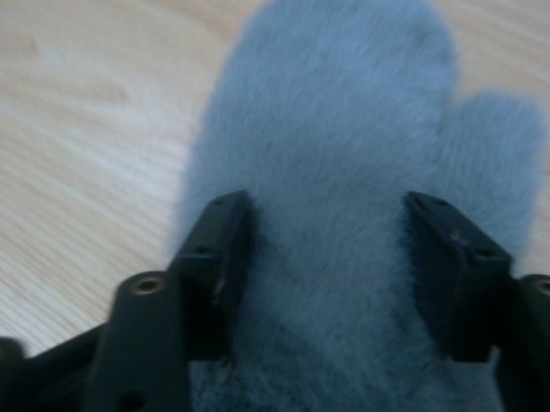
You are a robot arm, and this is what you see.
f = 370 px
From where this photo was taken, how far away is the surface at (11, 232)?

12.3 centimetres

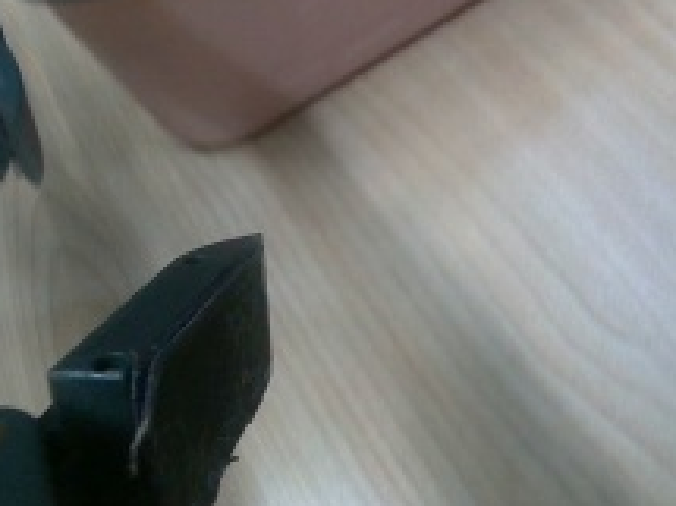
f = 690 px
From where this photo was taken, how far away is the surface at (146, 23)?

19.6 centimetres

